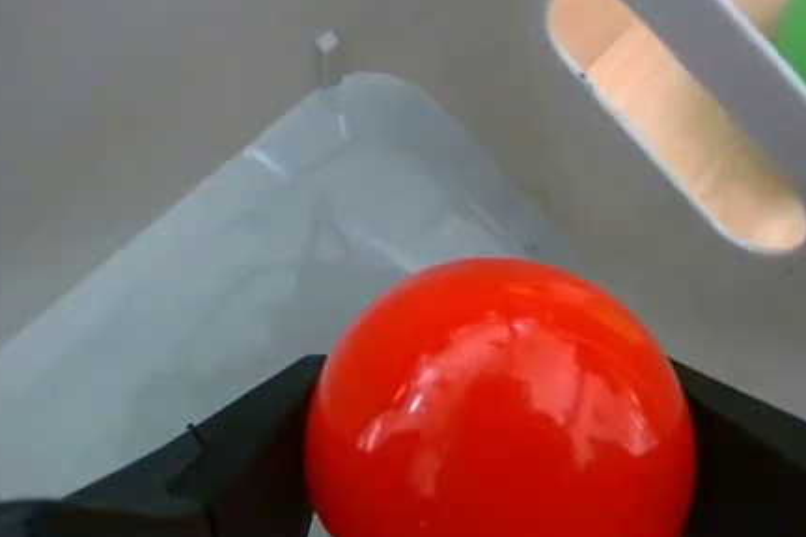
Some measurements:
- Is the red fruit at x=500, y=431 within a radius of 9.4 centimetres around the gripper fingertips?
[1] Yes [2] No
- 1
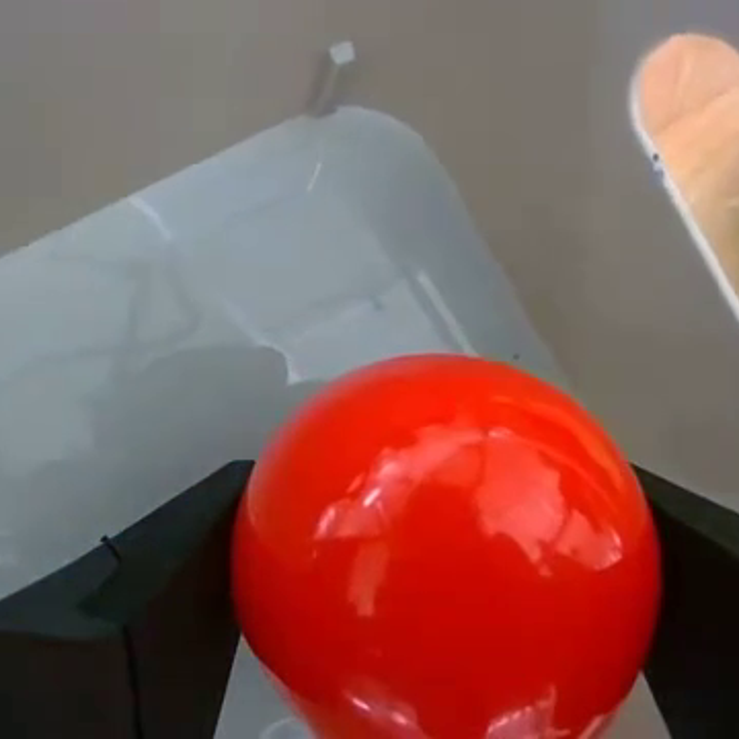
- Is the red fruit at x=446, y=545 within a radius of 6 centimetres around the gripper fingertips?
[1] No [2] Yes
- 2
